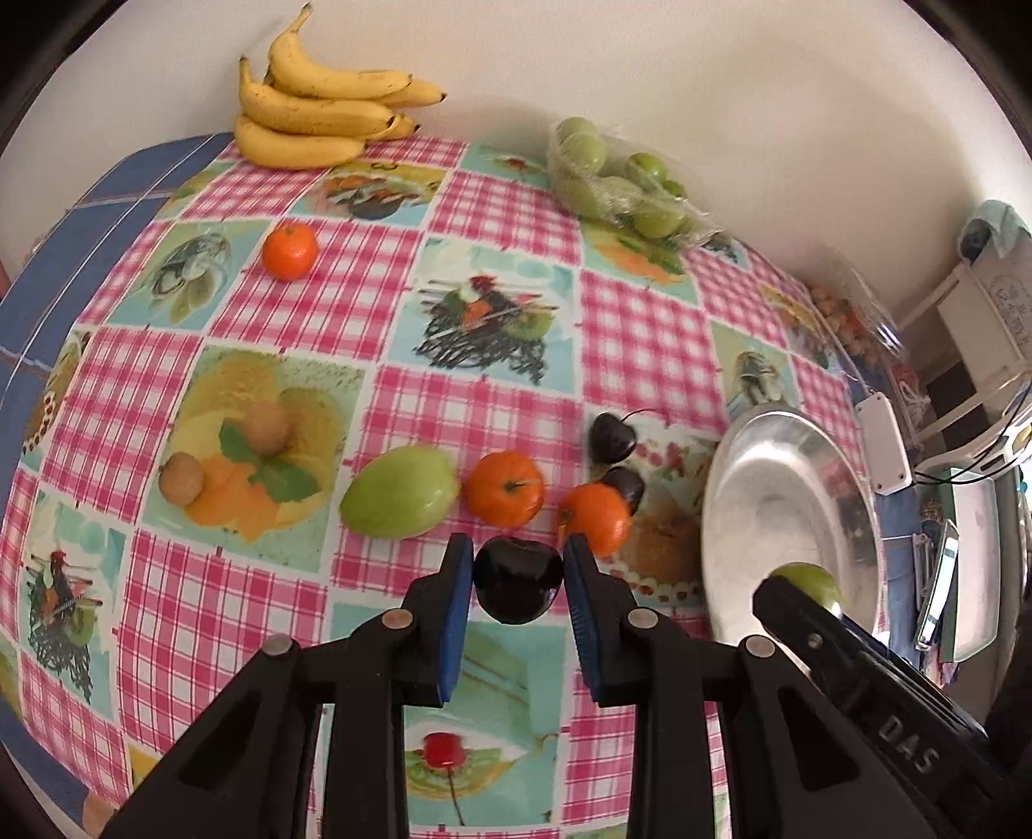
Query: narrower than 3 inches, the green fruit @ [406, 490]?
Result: Yes.
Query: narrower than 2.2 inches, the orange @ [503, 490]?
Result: Yes.
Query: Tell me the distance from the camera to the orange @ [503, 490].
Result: 6.9 inches.
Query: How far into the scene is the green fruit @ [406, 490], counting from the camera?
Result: 6.2 inches.
